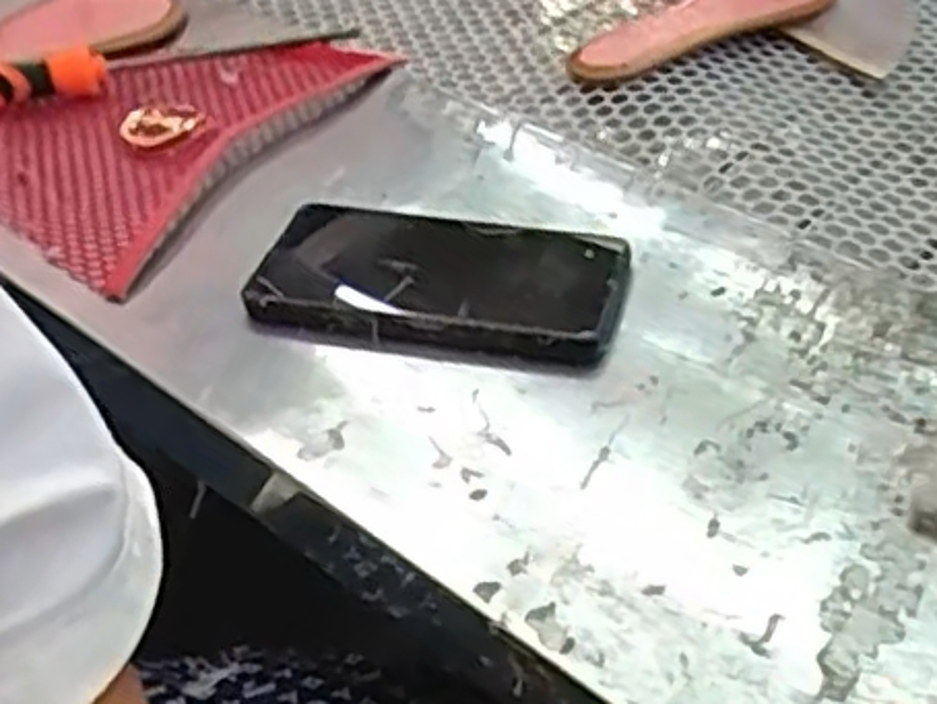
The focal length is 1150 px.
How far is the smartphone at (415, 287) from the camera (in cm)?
52.2
